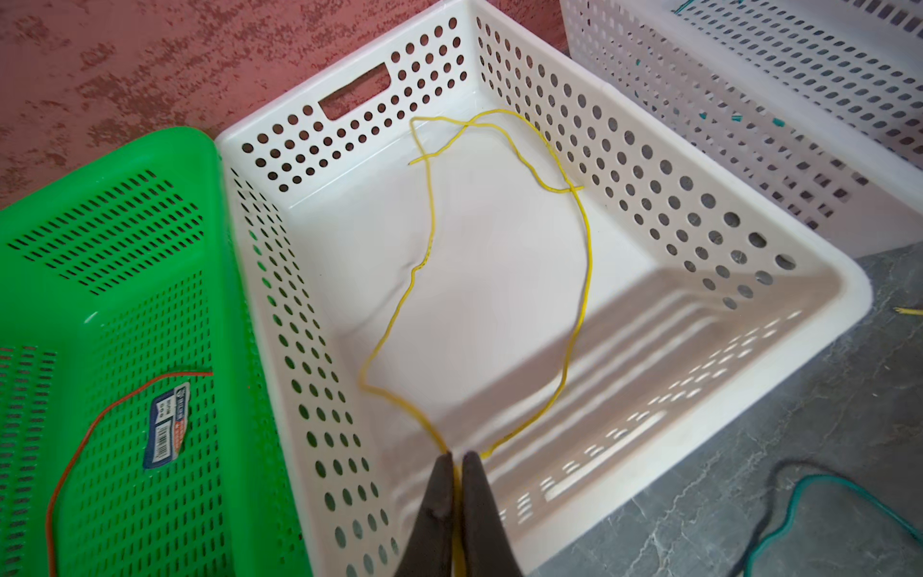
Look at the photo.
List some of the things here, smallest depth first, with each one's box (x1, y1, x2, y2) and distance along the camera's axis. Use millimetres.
white plastic basket: [218, 0, 871, 576]; 208 mm
green plastic basket: [0, 128, 311, 577]; 309 mm

